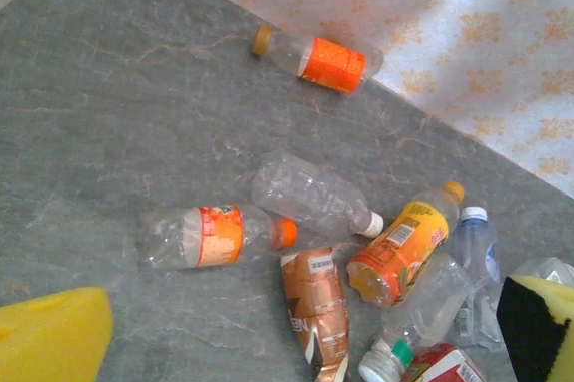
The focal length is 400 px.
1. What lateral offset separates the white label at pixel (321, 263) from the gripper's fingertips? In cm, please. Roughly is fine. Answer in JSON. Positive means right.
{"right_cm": 2}
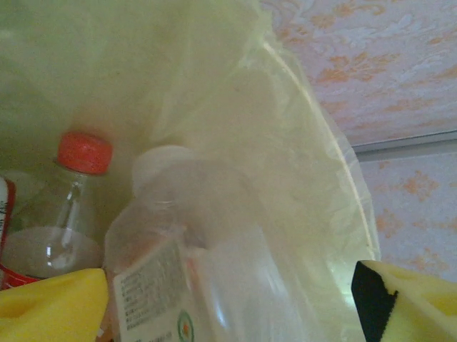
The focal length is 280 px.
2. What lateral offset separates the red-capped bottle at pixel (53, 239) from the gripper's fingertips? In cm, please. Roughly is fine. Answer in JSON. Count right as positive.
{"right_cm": -11}
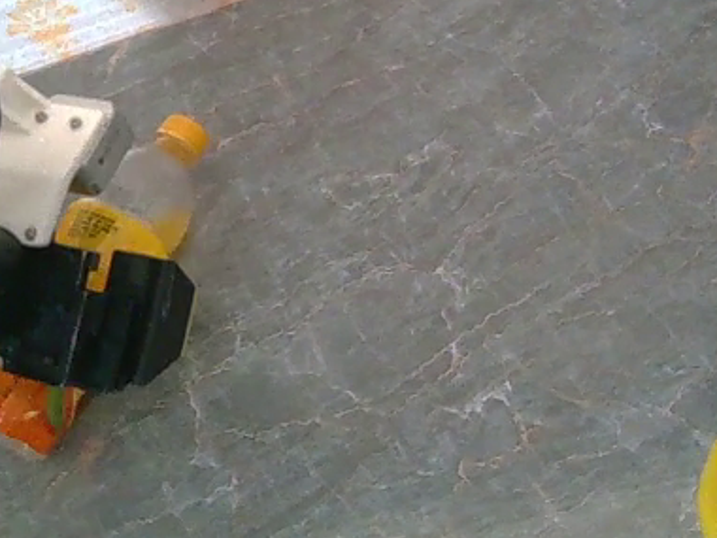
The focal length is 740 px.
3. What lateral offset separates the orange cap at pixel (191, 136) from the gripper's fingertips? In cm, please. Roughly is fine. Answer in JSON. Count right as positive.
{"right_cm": -8}
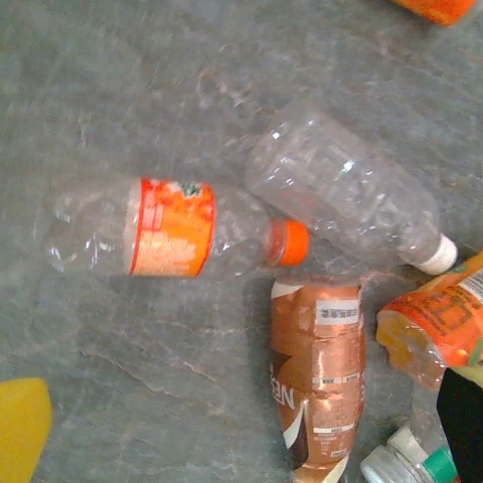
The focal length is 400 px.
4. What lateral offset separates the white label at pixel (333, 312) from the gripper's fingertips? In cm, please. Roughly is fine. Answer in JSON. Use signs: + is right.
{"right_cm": 5}
